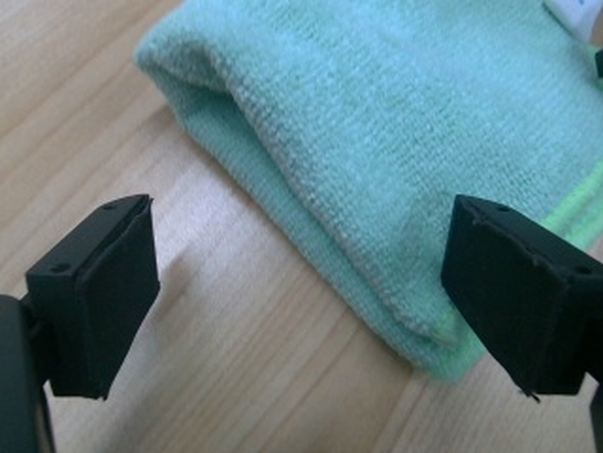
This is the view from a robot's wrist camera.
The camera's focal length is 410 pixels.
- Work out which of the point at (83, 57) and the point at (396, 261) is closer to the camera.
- the point at (396, 261)
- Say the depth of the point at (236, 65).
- roughly 105mm
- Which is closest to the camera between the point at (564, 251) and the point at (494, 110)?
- the point at (564, 251)
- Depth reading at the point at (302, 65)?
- roughly 112mm
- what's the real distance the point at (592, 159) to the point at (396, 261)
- roughly 79mm
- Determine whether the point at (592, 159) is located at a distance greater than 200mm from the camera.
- no
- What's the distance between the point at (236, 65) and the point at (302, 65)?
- roughly 18mm
